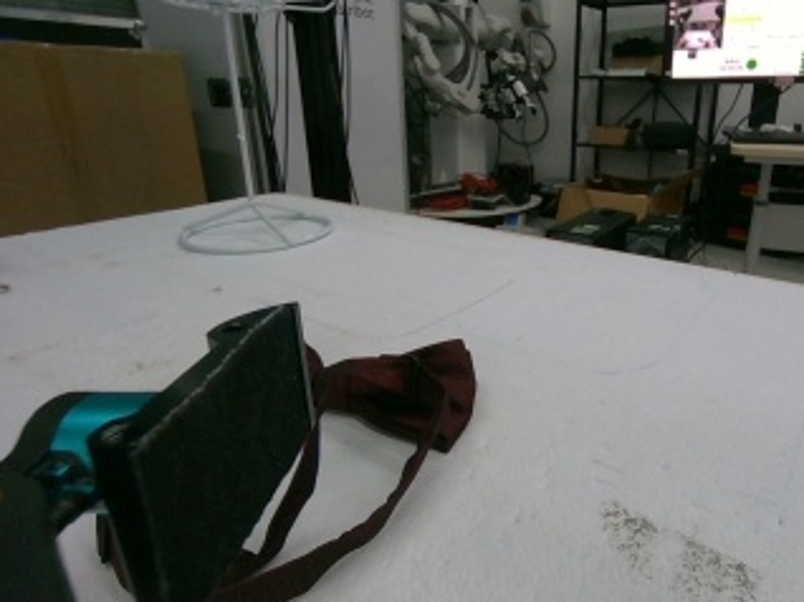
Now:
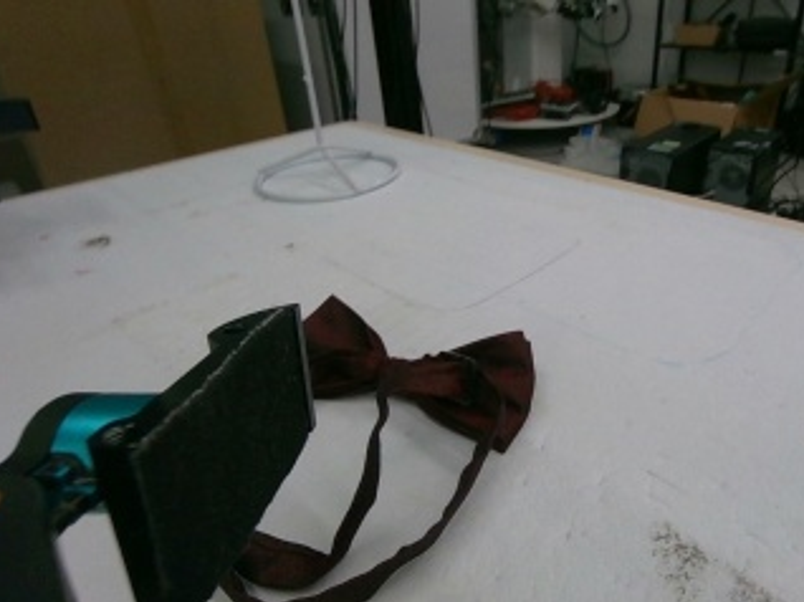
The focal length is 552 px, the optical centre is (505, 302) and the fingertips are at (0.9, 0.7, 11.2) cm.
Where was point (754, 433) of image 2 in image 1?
[691, 424]
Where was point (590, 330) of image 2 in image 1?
[527, 348]
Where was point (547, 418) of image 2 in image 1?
[489, 422]
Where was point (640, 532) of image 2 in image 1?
[589, 511]
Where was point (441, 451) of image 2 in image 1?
[381, 455]
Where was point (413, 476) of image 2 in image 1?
[353, 479]
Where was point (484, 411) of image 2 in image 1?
[426, 409]
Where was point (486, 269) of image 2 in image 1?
[422, 304]
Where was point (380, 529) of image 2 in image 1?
[317, 527]
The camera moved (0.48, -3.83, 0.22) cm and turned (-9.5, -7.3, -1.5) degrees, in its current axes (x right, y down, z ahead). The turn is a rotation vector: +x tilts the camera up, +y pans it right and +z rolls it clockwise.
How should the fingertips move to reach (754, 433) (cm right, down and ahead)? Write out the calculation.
In image 1: (691, 424)
Lens distortion: small
Without the rotation = (691, 424) rotated by (9.5, 7.3, 1.5) degrees = (766, 340)
Parallax in y = 340 − 433 = -93 px
Pixels from centre = 340 − 302 = 38 px
Depth = (focal length × move down − pixels from centre × move ahead) / parallax = (552 × (-3.83) − 38 × 0.22) / (-93) = (-2114.16 − 8.36) / (-93) = -2122.52 / (-93) = 22.8 cm
Right of the camera = (x − centre x) × depth / focal length = (754 − 505) × 22.8 / 552 = 10.3 cm
Down from the camera = (y − centre y) × depth / focal length = (433 − 302) × 22.8 / 552 = 5.4 cm
From the fingertips = (right, down, depth) − fingertips = (10.3, 5.4, 22.8) − (0.9, 0.7, 11.2) = (9.4, 4.7, 11.6) cm
Between the fingers? no
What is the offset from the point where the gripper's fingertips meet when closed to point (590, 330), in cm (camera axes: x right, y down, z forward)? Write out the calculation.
In image 1: (527, 348)
Lens distortion: small
Without the rotation = (527, 348) rotated by (9.5, 7.3, 1.5) degrees = (598, 258)
Parallax in y = 258 − 330 = -72 px
Pixels from centre = 258 − 302 = -44 px
Depth = (focal length × move down − pixels from centre × move ahead) / parallax = (552 × (-3.83) − (-44) × 0.22) / (-72) = (-2114.16 − (-9.68)) / (-72) = -2104.48 / (-72) = 29.2 cm
Right of the camera = (x − centre x) × depth / focal length = (590 − 505) × 29.2 / 552 = 4.5 cm
Down from the camera = (y − centre y) × depth / focal length = (330 − 302) × 29.2 / 552 = 1.5 cm
From the fingertips = (right, down, depth) − fingertips = (4.5, 1.5, 29.2) − (0.9, 0.7, 11.2) = (3.6, 0.8, 18.0) cm
Between the fingers? no
